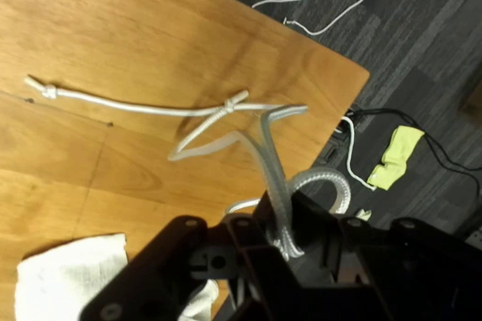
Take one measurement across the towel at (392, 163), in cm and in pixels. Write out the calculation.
Physical span ≈ 34.3 cm
Opposite edges: (380, 188), (412, 127)
Span in pixels = √((412 − 380)² + (188 − 127)²) = 69 px
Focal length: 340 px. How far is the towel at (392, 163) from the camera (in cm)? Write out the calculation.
Distance = focal length × physical span / span in pixels = 340 × 34.3 / 69 = 169.0 cm
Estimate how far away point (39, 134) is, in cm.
31.0
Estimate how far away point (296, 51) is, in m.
0.325
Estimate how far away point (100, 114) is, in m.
0.313
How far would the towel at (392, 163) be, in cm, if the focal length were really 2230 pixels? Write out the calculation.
Distance = focal length × physical span / span in pixels = 2230 × 34.3 / 69 = 1108.5 cm
